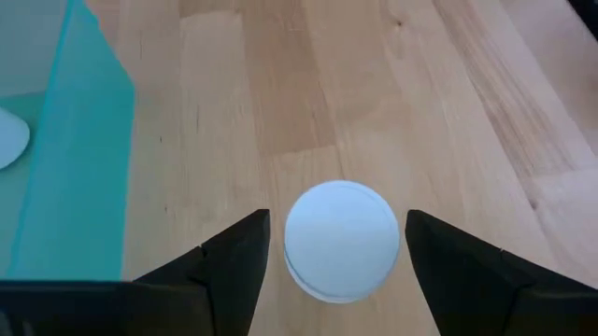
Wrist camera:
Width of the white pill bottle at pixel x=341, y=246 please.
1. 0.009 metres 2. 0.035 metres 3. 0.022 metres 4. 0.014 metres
2.
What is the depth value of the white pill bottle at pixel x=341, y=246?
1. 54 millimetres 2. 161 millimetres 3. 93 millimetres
3.
